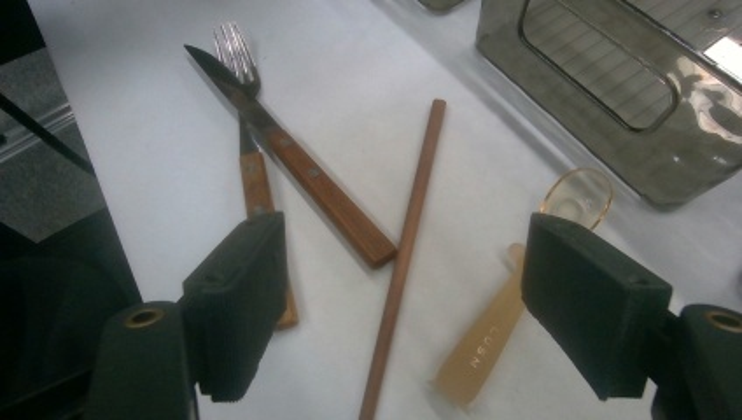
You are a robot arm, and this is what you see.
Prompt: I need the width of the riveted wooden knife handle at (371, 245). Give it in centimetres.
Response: 1.5

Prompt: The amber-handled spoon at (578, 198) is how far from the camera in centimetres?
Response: 19.7

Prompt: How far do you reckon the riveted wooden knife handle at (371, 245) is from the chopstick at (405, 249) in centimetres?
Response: 1.7

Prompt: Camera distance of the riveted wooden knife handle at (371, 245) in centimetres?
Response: 18.7

